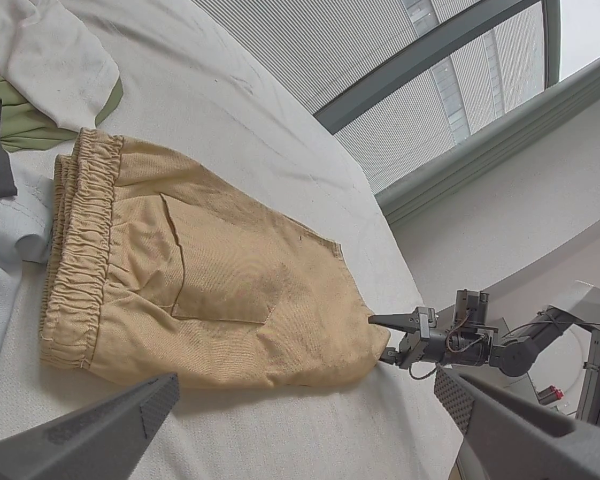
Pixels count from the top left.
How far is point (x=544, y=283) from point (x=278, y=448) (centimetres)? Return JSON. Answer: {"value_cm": 273.1}
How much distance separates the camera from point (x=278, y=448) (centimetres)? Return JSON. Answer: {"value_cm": 22.2}
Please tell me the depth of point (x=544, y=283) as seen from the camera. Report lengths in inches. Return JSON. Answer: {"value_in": 75.1}
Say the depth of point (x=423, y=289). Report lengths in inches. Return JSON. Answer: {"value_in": 76.9}
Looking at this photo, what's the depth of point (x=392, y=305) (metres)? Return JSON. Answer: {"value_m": 0.707}
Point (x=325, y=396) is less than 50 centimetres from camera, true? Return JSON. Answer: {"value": true}
